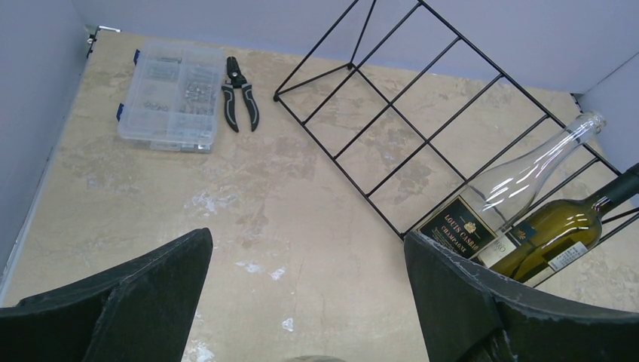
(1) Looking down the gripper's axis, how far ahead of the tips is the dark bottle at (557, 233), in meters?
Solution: 0.146 m
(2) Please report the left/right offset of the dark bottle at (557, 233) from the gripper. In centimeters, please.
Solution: 30.7 cm to the right
